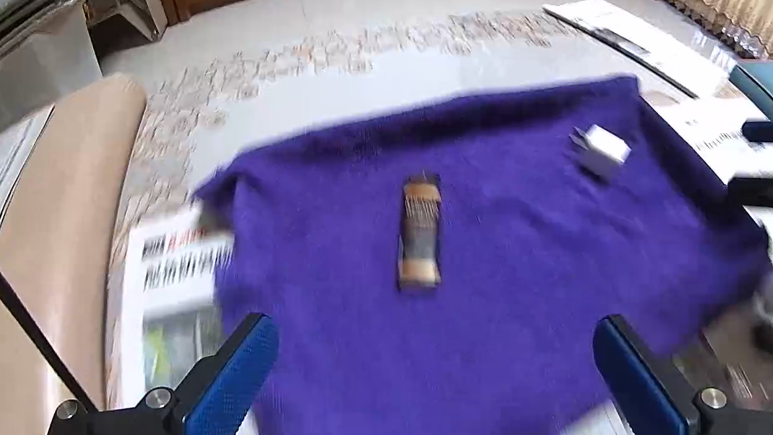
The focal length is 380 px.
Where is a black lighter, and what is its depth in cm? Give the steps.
Location: (418, 269)
Edge pixels: (400, 231), (438, 231)
Span in pixels = 438 - 400 = 38 px
Actual span ≈ 2.2 cm
Depth = focal length × actual span / span in pixels = 380 × 2.2 / 38 = 22.0 cm
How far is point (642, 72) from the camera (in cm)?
40.9
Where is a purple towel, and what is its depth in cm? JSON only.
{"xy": [387, 389], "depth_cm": 17.0}
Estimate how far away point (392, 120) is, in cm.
25.4
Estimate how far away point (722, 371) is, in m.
0.18
